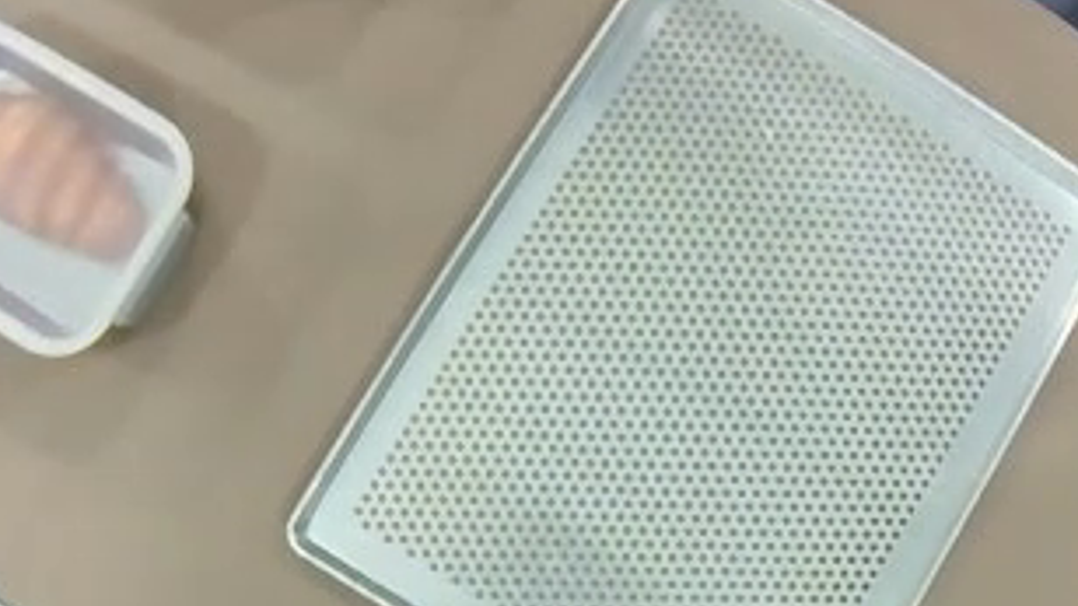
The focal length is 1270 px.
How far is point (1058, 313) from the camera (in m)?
0.680
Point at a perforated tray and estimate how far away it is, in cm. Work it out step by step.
Location: (666, 460)
Edges: (474, 224), (961, 522)
Size in pixels = √((961 - 474)² + (522 - 224)²) = 571 px
Real size ≈ 30.7 cm
Depth = focal length · real size / size in pixels = 1270 · 30.7 / 571 = 68.3 cm
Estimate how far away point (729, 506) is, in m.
0.665
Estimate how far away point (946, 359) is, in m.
0.676
